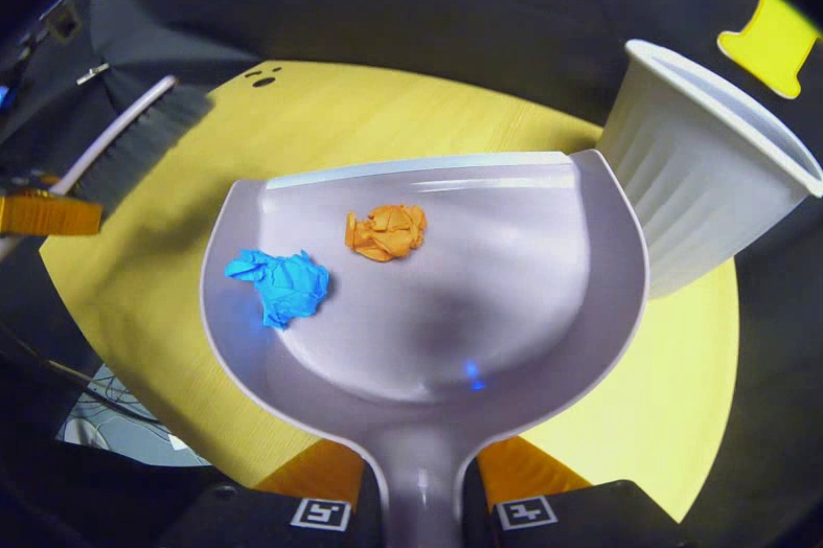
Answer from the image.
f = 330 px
Input: If you measured straight from the white ribbed garbage bin at x=694, y=164 to the crumpled orange paper at x=386, y=231 with a ruler, what would you get? Measure in millimetres.
Output: 177 mm
Input: Determine the physical width of the crumpled orange paper at x=386, y=231. Measure in millimetres.
Output: 42 mm
Input: Quick one: depth of the pale dustpan? Measure in millimetres.
Output: 157 mm
Input: How far would I have to move to get from the pale dustpan at x=470, y=305 to the crumpled blue paper at x=281, y=284 in a straight line? Measure in millimetres.
Output: 95 mm
